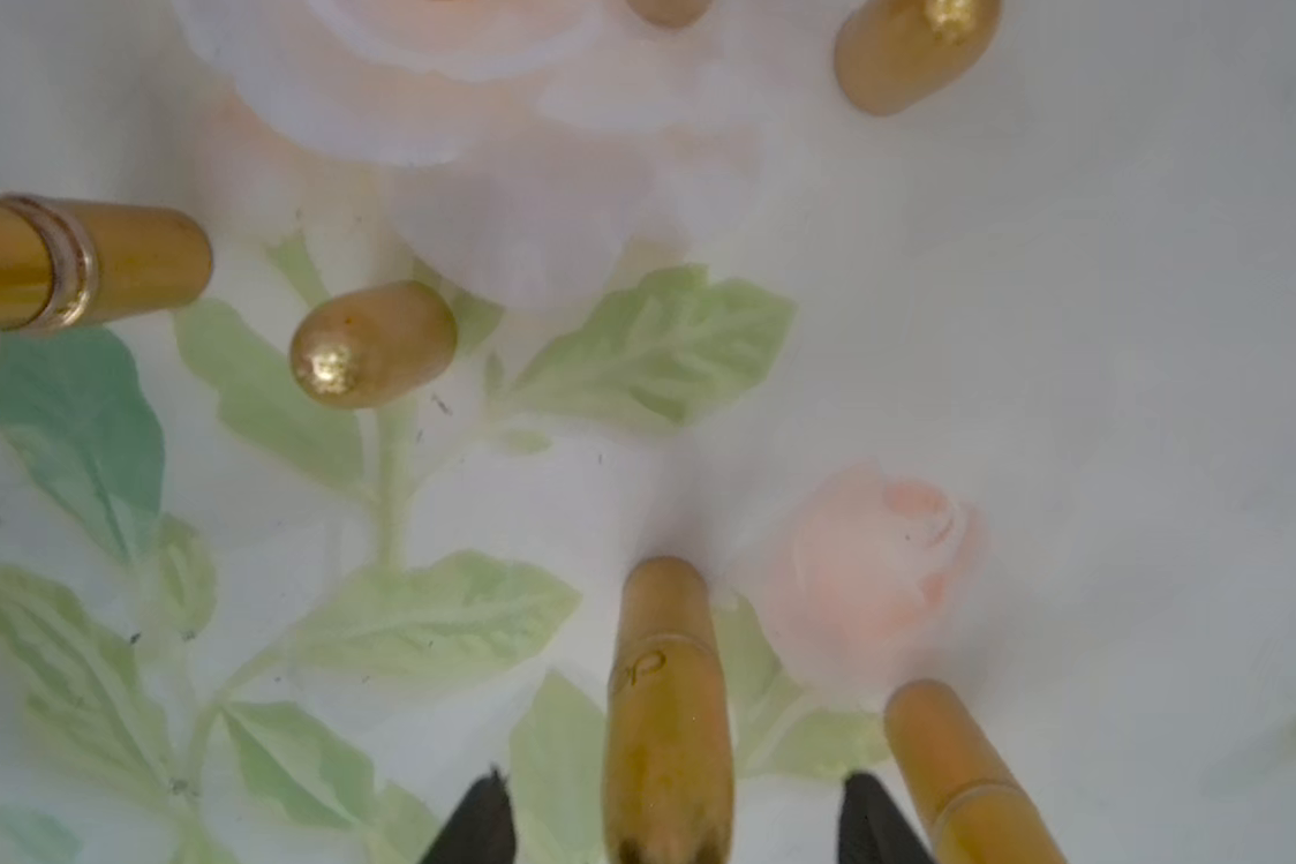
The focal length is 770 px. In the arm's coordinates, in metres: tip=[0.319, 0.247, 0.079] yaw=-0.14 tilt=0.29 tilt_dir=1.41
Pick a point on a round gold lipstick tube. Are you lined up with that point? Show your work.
Round gold lipstick tube: at (665, 759)
Spot straight below the gripper: (677, 792)
Error right in the image ≈ -0.002 m
Error up in the image ≈ 0.002 m
Image right, in the arm's axes = (cos(yaw), sin(yaw)) = (cos(-0.14), sin(-0.14)) = (0.990, -0.140)
Image up, in the arm's axes = (-sin(yaw), cos(yaw)) = (0.140, 0.990)
Move = error right × image right + error up × image up = -0.002 × (0.990, -0.140) + 0.002 × (0.140, 0.990) = (-0.002, 0.002) m
Goal = tip + move = (0.319, 0.247) + (-0.002, 0.002) = (0.317, 0.249) m
Length of the move = √((-0.002)² + 0.002²) = 0.003 m
Lined up (within 0.02 m)? 0.003 < 0.02, so yes
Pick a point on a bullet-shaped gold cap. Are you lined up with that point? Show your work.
Bullet-shaped gold cap: at (919, 34)
Spot straight below the gripper: (677, 792)
Error right in the image ≈ 0.036 m
Error up in the image ≈ 0.092 m
Image right, in the arm's axes = (cos(yaw), sin(yaw)) = (cos(-0.14), sin(-0.14)) = (0.990, -0.140)
Image up, in the arm's axes = (-sin(yaw), cos(yaw)) = (0.140, 0.990)
Move = error right × image right + error up × image up = 0.036 × (0.990, -0.140) + 0.092 × (0.140, 0.990) = (0.049, 0.086) m
Goal = tip + move = (0.319, 0.247) + (0.049, 0.086) = (0.368, 0.333) m
Length of the move = √(0.049² + 0.086²) = 0.099 m
Lined up (within 0.02 m)? 0.099 ≥ 0.02, so no
